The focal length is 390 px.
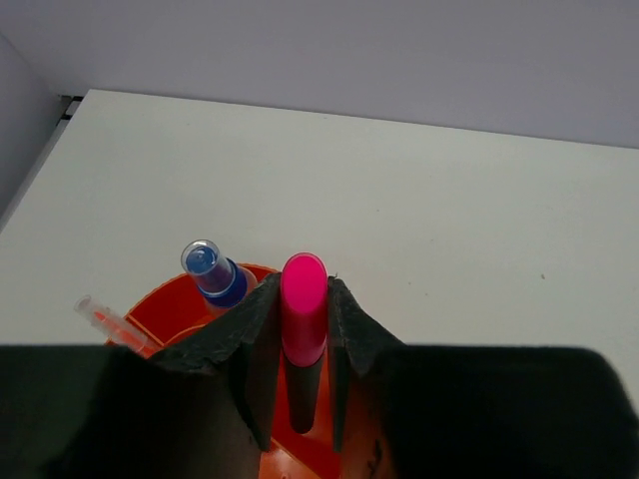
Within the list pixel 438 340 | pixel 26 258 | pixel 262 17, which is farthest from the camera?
pixel 26 258

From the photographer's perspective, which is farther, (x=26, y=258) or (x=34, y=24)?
(x=34, y=24)

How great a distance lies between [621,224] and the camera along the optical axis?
1.090ft

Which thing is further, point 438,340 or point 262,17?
point 262,17

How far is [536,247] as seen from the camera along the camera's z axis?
328 mm

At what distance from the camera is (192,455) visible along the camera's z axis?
0.203 ft

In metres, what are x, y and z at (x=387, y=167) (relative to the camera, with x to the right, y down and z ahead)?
(0.065, -0.073, 0.375)

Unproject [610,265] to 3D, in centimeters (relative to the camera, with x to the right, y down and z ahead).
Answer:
(23.8, 1.9, 31.7)

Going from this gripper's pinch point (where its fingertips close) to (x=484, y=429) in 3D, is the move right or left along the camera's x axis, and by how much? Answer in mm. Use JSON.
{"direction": "right", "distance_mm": 19}

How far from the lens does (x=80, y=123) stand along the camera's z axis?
43.2 cm

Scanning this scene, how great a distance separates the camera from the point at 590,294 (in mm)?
308

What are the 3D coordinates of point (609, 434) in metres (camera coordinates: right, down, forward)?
(0.022, 0.015, 0.030)

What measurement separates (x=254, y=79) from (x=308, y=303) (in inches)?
12.91

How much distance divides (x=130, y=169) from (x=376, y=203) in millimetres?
251

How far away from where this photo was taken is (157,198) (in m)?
0.379

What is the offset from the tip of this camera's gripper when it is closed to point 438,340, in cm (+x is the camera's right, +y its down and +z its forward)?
(9.8, 5.9, 15.1)

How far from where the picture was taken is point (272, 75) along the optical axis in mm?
383

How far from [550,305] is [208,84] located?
38.5 centimetres

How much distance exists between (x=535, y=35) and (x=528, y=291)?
198mm

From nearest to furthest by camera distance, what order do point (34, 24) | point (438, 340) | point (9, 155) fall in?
point (438, 340) < point (34, 24) < point (9, 155)

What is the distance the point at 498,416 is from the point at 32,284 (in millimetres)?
417

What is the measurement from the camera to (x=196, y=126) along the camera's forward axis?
41.6cm

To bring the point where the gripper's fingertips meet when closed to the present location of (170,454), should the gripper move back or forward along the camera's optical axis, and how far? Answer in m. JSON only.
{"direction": "back", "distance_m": 0.095}

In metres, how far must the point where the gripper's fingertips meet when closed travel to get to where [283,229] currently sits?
0.209

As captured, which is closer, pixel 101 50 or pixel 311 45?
pixel 311 45

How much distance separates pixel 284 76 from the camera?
0.381 m

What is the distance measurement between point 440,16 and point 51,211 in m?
0.393
